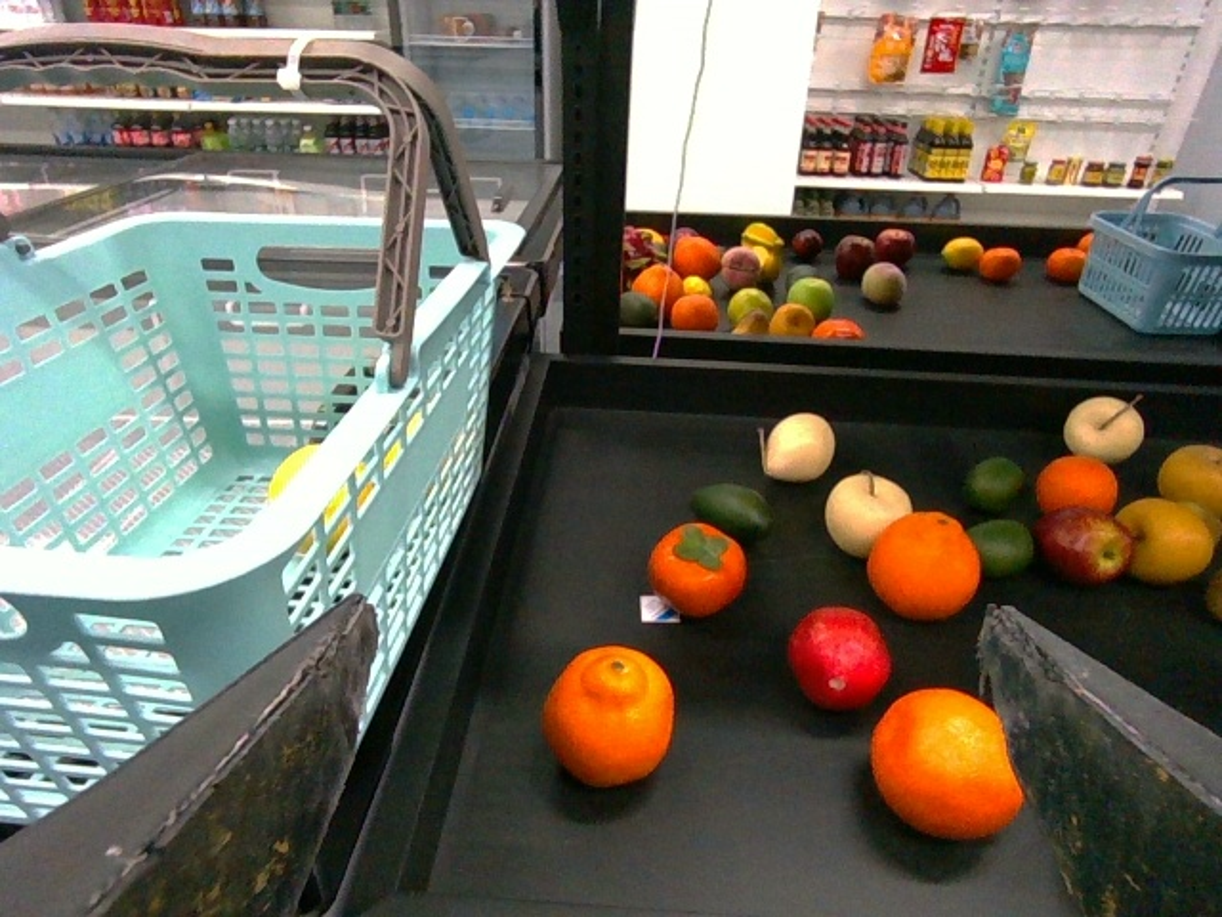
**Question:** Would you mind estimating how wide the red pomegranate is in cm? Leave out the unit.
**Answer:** 7.6

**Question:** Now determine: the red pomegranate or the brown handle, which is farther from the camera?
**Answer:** red pomegranate

